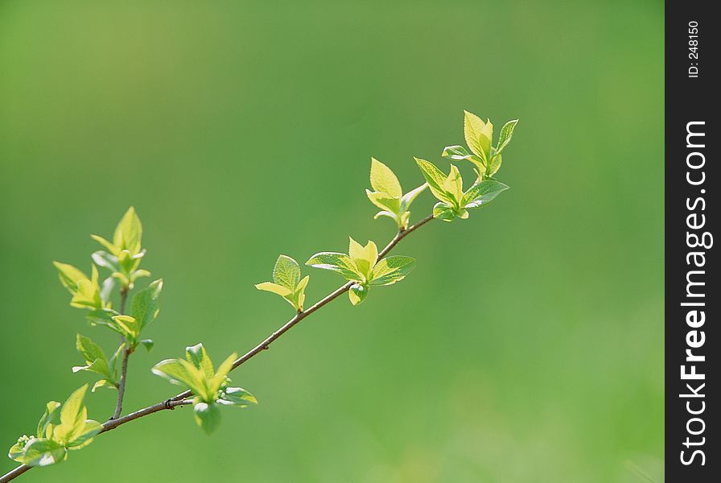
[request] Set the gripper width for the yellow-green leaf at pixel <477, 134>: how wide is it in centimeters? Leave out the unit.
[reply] 1.1
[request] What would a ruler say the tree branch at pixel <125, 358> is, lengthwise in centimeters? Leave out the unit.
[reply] 5.0
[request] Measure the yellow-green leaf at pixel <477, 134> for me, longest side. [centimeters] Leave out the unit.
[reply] 2.1
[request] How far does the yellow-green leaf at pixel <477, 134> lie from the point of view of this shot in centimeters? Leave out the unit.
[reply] 40.8
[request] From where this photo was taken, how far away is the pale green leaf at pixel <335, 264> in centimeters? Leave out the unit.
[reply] 39.7
